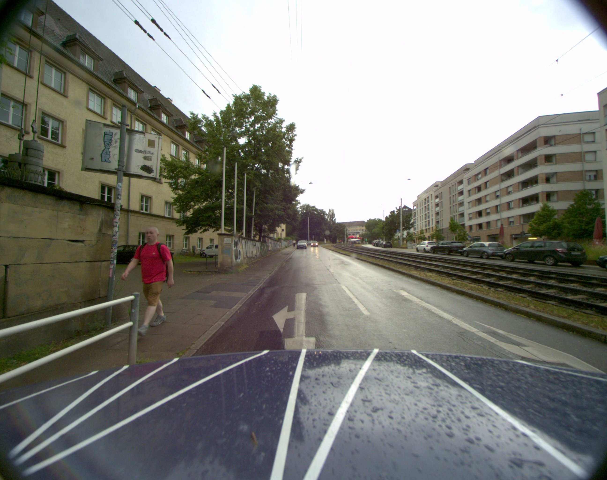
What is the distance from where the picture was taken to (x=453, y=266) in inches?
516

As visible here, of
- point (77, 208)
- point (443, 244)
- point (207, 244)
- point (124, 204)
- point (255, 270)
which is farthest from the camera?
point (207, 244)

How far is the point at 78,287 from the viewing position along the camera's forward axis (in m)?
3.28

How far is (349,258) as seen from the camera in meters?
18.0

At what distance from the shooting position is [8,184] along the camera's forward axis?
3.05 meters

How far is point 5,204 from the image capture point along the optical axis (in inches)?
97.8

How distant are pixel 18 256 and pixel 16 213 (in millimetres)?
521

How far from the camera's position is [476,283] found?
751 cm

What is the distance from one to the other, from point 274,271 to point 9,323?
370 inches

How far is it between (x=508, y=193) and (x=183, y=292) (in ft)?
179

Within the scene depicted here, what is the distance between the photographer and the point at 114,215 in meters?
3.66

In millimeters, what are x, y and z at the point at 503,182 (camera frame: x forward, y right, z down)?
(41001, 38200, -11424)

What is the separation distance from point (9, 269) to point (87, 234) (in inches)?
39.0

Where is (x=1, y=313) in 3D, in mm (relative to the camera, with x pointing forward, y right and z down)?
(2468, -3505, 818)

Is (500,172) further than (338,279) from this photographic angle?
Yes

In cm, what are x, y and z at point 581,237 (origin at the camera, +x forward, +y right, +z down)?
(2900, 3770, -72)

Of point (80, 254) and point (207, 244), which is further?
point (207, 244)

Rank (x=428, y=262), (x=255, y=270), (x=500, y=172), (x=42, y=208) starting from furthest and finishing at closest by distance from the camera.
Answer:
1. (x=500, y=172)
2. (x=428, y=262)
3. (x=255, y=270)
4. (x=42, y=208)

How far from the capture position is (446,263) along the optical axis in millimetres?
14048

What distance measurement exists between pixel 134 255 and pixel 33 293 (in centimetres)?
112

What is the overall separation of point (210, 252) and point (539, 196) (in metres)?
50.2

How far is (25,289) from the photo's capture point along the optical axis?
267 cm

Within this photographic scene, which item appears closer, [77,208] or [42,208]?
[42,208]
